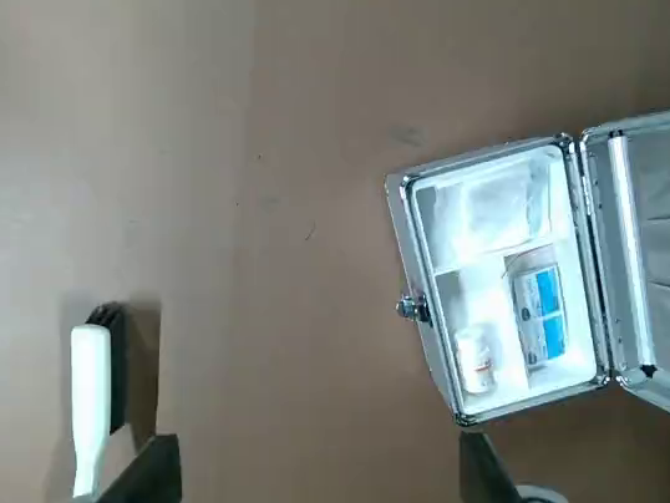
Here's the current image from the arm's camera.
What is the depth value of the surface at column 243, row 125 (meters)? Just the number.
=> 0.521
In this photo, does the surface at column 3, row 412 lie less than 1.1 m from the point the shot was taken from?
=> yes
